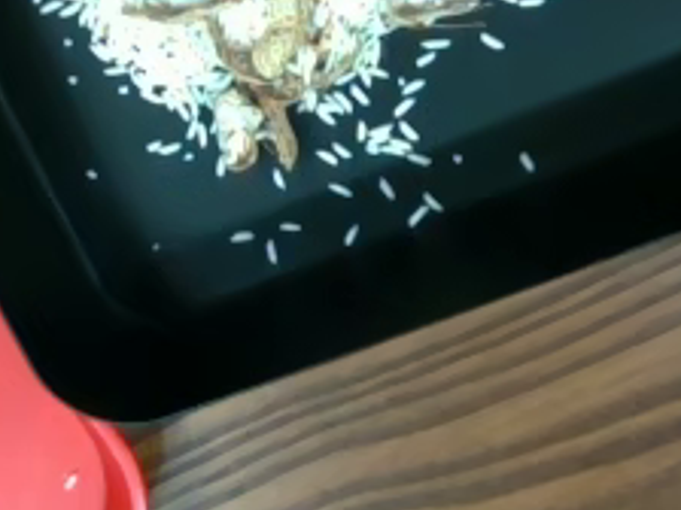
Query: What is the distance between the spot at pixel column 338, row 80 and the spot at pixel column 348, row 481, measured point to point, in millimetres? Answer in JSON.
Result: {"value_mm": 123}
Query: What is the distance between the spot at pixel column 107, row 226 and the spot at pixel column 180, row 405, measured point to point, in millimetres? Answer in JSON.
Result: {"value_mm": 55}
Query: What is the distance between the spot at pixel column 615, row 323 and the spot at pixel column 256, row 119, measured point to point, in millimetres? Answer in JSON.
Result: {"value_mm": 116}
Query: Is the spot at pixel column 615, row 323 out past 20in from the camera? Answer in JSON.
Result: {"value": false}
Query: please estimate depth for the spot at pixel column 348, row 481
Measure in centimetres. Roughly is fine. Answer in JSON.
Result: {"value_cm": 30}
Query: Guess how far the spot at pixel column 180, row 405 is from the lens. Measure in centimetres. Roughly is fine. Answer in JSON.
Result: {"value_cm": 25}
